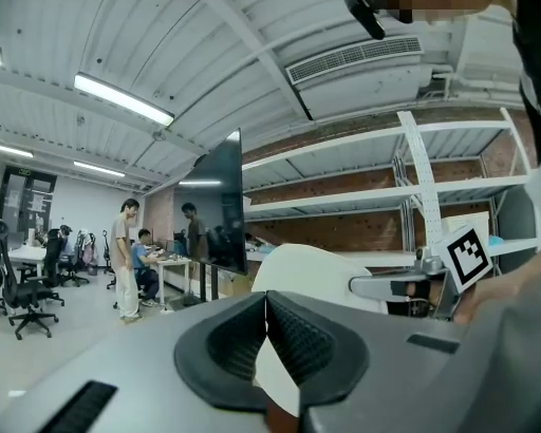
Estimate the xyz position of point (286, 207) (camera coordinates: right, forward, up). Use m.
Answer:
(0.126, 1.214, 0.069)

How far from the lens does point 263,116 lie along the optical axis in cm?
208.5

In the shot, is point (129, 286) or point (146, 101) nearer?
point (146, 101)

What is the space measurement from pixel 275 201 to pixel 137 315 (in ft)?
7.815

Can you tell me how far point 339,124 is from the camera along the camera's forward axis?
1.714 m

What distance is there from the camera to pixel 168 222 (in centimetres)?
350.2

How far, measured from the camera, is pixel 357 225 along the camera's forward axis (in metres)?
1.502

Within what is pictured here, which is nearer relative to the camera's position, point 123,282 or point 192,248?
point 192,248

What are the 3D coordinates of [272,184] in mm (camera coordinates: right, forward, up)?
(21, 2021, 416)

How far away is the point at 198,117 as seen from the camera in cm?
201.5

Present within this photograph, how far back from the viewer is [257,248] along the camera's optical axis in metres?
1.583

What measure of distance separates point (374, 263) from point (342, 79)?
5.229 ft

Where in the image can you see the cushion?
(315, 265)

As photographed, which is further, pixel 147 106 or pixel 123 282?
pixel 123 282

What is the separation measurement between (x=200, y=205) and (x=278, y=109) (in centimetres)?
178.2

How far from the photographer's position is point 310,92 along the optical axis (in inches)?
52.91

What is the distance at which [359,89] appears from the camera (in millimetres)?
1220

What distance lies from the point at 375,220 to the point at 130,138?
3937 millimetres
